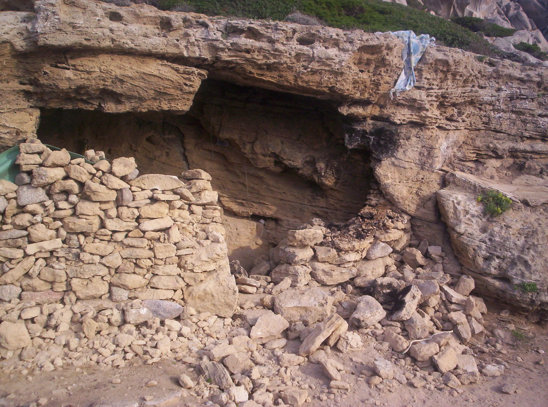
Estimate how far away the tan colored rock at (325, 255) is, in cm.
549.2
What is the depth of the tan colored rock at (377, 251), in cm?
569.9
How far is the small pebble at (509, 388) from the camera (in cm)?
392.6
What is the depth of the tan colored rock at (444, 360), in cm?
407.4
